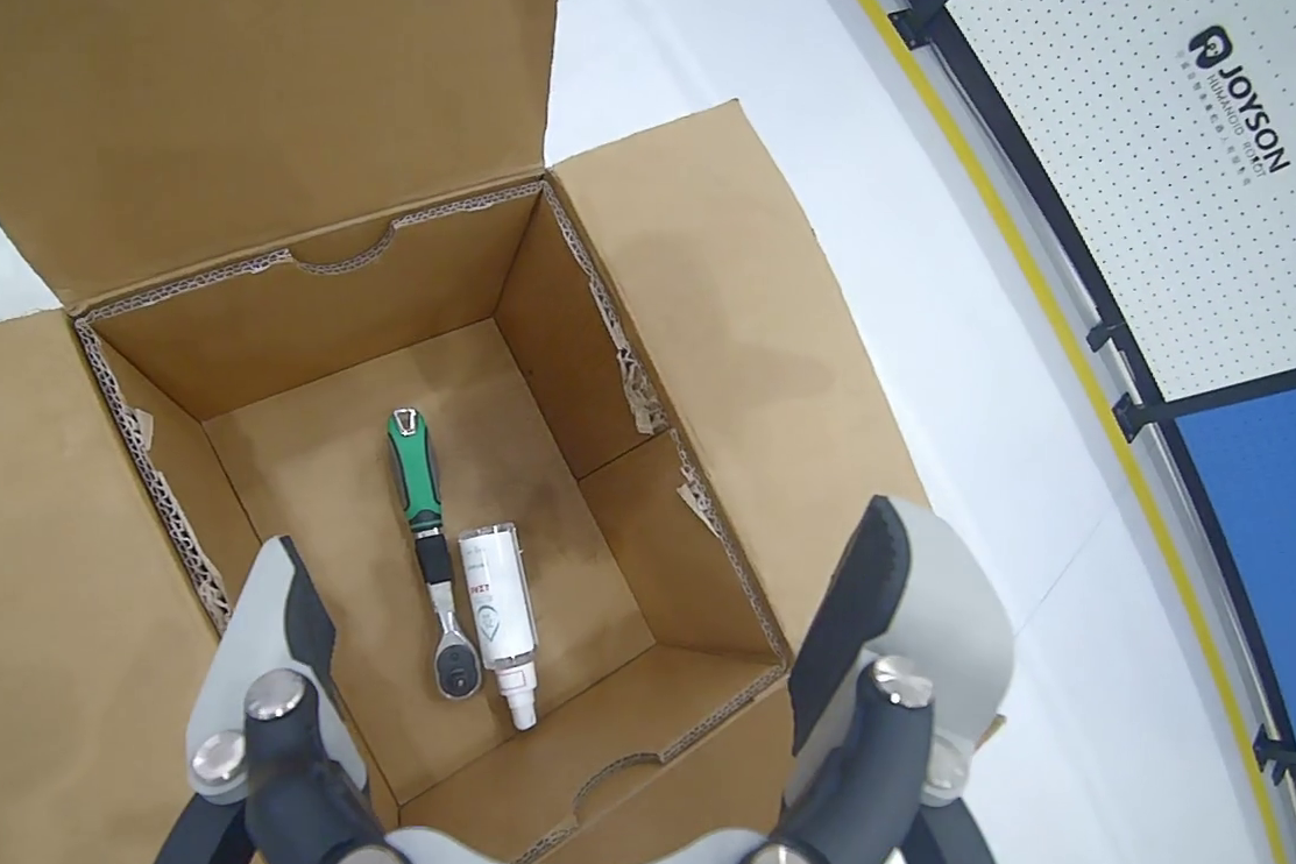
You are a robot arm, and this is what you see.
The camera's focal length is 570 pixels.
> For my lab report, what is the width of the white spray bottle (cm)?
About 3.7 centimeters.
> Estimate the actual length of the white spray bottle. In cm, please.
About 13.4 centimeters.
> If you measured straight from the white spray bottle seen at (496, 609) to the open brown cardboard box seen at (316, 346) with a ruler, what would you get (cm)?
About 20.0 centimeters.
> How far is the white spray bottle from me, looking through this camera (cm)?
About 36.1 centimeters.
